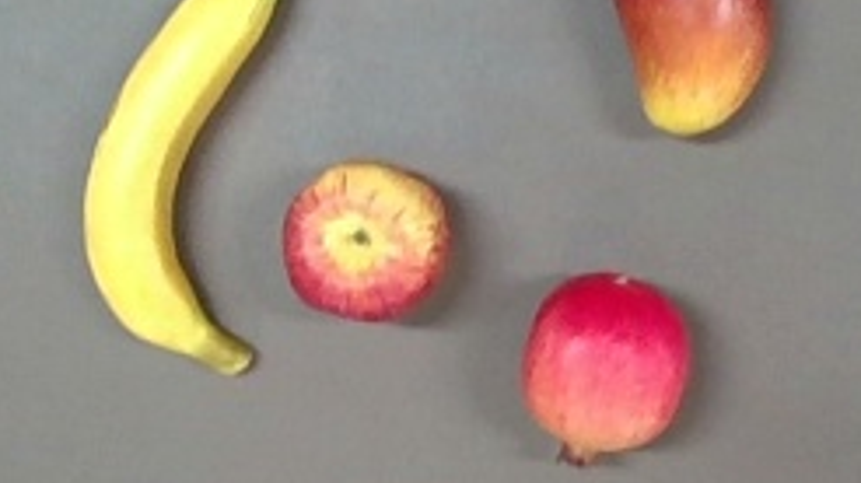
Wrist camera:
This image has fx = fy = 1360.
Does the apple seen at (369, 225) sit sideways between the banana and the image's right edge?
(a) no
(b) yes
(b)

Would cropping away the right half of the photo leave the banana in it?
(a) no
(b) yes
(b)

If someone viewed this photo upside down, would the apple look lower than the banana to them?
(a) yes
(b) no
(b)

